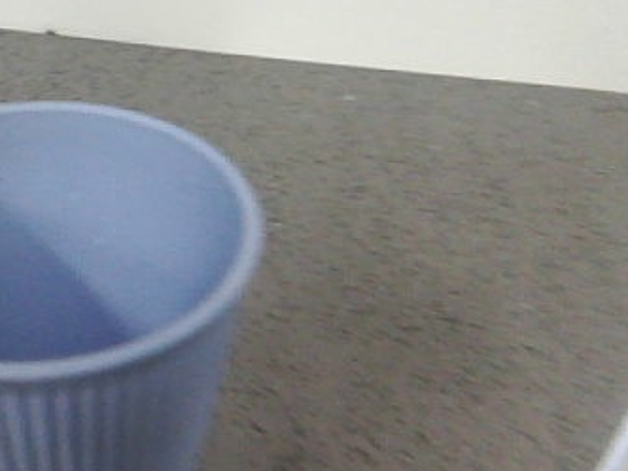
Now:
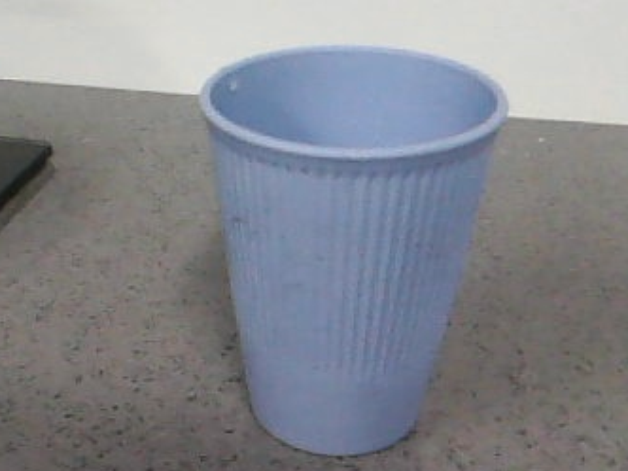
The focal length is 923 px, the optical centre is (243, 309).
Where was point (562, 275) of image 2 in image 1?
[357, 307]
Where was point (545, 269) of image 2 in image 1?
[339, 298]
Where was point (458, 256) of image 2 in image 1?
[195, 421]
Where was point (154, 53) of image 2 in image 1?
out of view
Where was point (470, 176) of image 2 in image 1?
[193, 358]
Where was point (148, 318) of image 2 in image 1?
out of view
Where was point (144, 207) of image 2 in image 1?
out of view
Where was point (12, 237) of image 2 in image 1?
out of view
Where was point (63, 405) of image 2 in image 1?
out of view
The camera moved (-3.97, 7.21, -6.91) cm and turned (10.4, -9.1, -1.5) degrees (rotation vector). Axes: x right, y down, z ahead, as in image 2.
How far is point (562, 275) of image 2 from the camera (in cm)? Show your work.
Match in image 1: (357, 307)
Lens distortion: small
With the camera's turn undone = (357, 307) rotated by (-10.4, 9.1, 1.5) degrees = (512, 485)
Disparity in y = 485 − 275 = 210 px
Pixels from centre = 485 − 309 = 176 px
Depth = (focal length × move down − pixels from centre × move ahead) / disparity = (923 × 7.21 − 176 × (-6.91)) / 210 = (6654.83 − (-1216.16)) / 210 = 7870.99 / 210 = 37.5 cm
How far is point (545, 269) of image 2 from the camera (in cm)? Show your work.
Match in image 1: (339, 298)
Lens distortion: small
With the camera's turn undone = (339, 298) rotated by (-10.4, 9.1, 1.5) degrees = (492, 474)
Disparity in y = 474 − 269 = 205 px
Pixels from centre = 474 − 309 = 165 px
Depth = (focal length × move down − pixels from centre × move ahead) / disparity = (923 × 7.21 − 165 × (-6.91)) / 205 = (6654.83 − (-1140.15)) / 205 = 7794.98 / 205 = 38.0 cm
